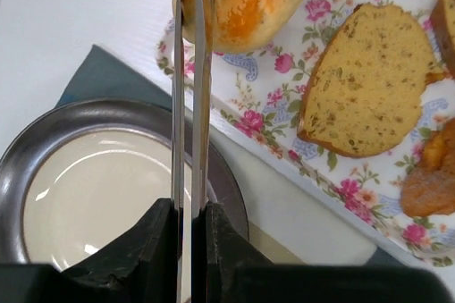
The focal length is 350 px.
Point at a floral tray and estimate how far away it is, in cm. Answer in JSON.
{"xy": [259, 85], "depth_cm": 28.8}
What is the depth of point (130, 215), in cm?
29.9
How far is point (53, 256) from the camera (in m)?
0.307
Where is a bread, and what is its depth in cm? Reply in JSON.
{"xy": [374, 70], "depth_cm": 25.4}
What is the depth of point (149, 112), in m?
0.273
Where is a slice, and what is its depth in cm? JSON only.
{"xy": [450, 177], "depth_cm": 26.0}
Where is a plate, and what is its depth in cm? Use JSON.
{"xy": [84, 171], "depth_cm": 29.8}
